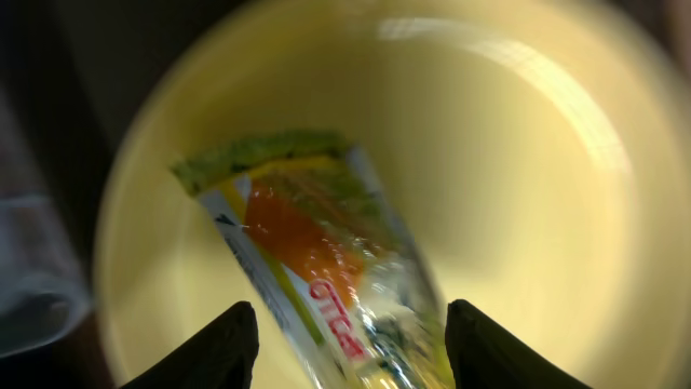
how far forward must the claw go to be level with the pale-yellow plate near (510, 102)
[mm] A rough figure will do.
The pale-yellow plate is 37 mm ahead.
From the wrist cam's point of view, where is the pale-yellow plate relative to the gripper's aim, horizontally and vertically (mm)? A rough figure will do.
That's 50 mm right and 51 mm up.
